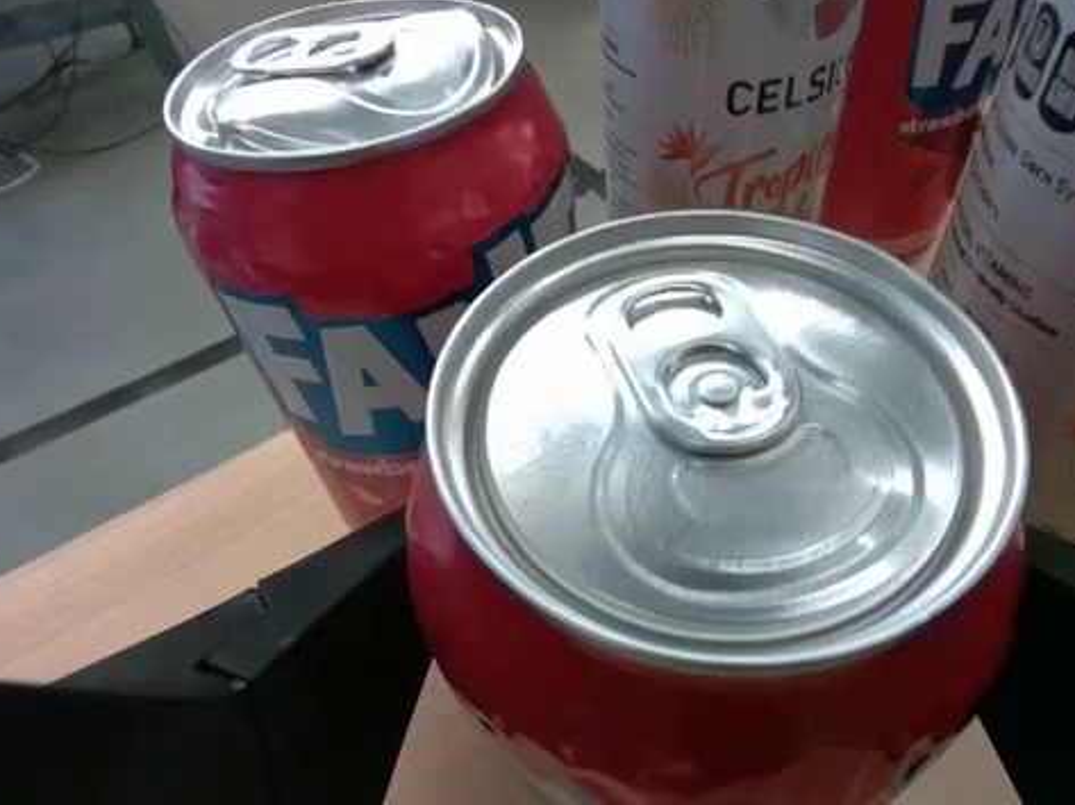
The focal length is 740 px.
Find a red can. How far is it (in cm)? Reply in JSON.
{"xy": [348, 192], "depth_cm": 10.1}
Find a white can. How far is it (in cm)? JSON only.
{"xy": [730, 101], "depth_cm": 14.9}
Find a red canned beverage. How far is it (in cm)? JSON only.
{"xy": [719, 442], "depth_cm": 6.6}
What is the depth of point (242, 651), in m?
0.062
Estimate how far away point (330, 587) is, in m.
0.075
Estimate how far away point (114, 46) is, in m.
2.728
